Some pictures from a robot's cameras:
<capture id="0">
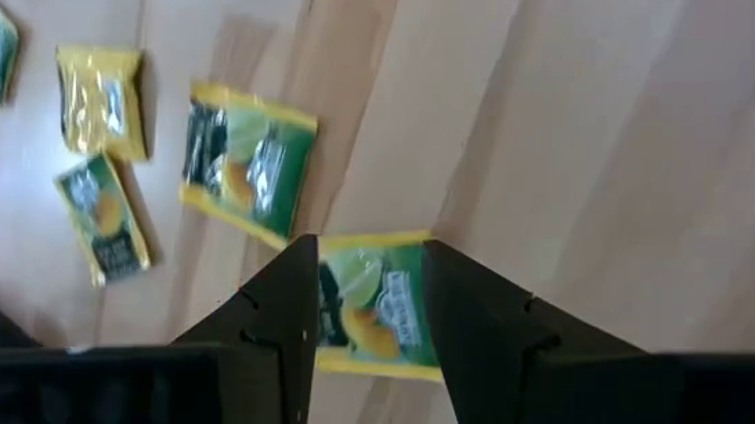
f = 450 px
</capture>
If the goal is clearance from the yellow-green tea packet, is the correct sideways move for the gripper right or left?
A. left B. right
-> B. right
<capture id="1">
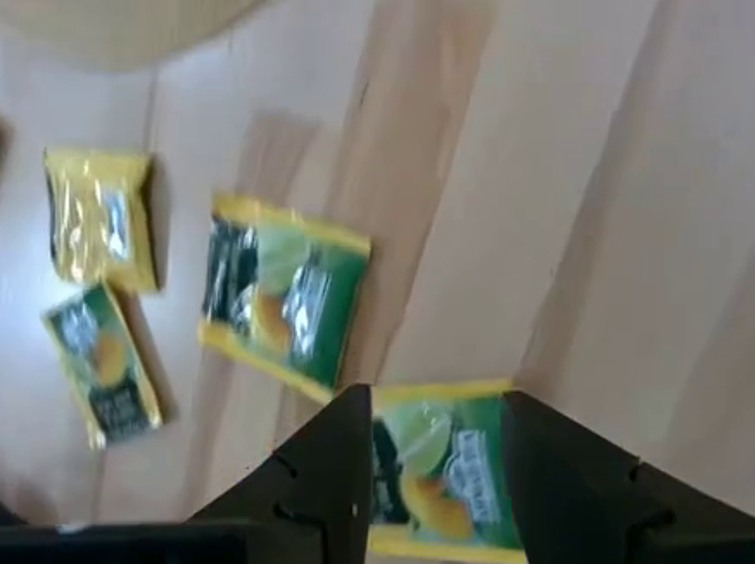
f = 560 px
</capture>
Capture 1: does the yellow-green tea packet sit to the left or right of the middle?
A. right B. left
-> B. left
